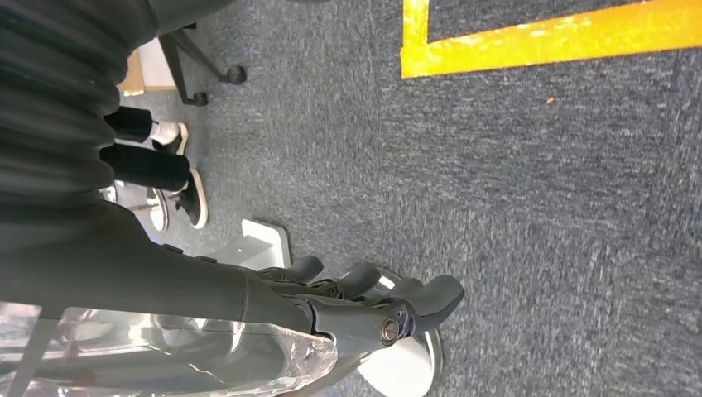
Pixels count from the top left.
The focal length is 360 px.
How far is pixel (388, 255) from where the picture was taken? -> 0.861 meters
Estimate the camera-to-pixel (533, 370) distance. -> 0.649 meters
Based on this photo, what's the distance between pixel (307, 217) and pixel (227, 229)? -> 0.603 meters
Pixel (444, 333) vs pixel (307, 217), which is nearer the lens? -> Pixel (444, 333)
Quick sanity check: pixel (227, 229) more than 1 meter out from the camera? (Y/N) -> Y
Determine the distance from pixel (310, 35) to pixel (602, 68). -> 0.668 meters
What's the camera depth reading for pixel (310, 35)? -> 0.916 meters
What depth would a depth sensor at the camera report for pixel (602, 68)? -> 0.493 meters
